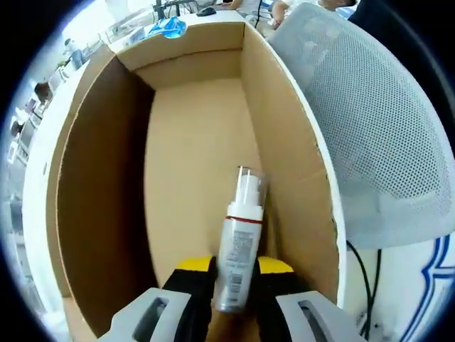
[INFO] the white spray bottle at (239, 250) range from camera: 9 centimeters.
